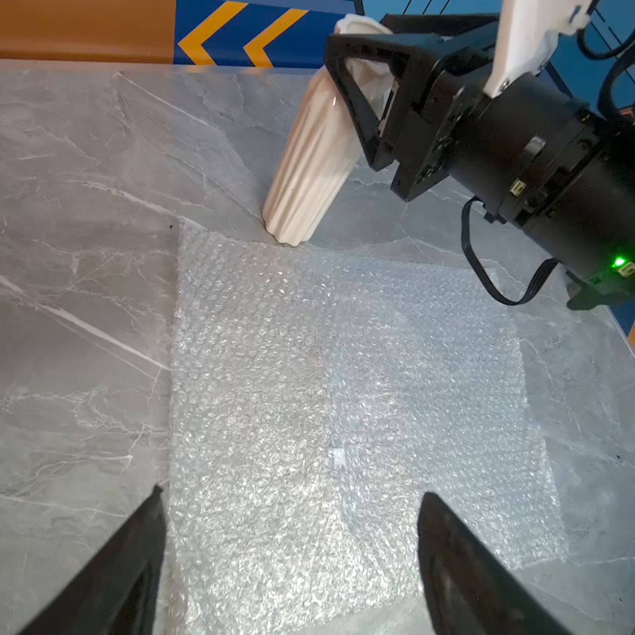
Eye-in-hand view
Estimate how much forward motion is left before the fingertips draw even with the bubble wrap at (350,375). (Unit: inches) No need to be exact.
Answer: 9 inches.
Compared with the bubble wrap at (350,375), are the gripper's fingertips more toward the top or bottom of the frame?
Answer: Bottom.
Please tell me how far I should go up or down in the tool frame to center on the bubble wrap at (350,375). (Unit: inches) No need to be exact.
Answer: Down by 5 inches.
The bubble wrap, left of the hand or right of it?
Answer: Right.
